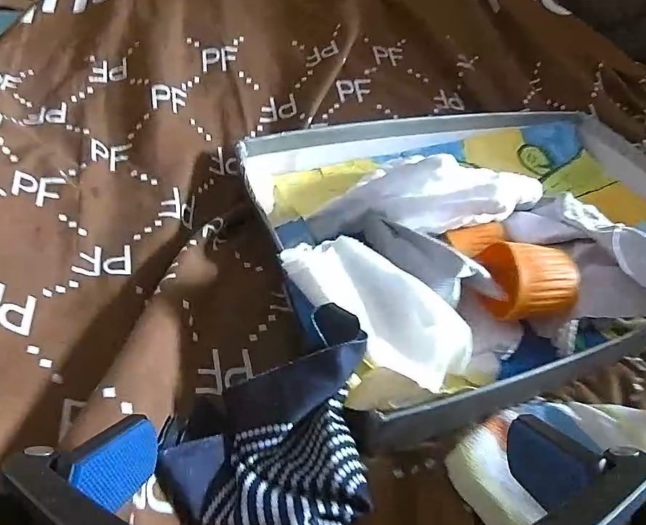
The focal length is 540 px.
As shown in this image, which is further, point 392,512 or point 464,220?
point 464,220

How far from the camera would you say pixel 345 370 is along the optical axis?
0.702ft

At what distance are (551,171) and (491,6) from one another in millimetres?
243

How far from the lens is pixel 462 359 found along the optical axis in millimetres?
239

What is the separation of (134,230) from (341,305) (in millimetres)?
141

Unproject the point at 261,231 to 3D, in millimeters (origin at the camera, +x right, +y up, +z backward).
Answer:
(-39, 20, -347)

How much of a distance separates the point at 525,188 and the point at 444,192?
88 mm

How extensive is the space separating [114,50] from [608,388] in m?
0.45

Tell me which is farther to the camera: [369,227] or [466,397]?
[369,227]

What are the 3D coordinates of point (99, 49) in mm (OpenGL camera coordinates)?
(-193, 185, -418)

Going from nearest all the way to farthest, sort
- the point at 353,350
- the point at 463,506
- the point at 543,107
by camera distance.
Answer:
1. the point at 463,506
2. the point at 353,350
3. the point at 543,107

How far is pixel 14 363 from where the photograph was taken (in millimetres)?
186

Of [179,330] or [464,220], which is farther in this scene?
[464,220]

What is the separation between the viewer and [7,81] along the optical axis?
37.6 centimetres

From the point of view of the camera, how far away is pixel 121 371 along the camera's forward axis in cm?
19.0

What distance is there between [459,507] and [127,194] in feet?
0.86

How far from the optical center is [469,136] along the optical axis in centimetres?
45.4

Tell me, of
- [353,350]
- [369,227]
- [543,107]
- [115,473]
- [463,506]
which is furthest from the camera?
[543,107]

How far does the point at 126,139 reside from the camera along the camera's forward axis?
36.3cm

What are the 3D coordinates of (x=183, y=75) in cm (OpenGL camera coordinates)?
(-11.4, 15.2, -41.6)

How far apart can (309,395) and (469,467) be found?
69mm

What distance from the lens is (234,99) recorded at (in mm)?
425

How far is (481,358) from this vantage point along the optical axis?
257 mm
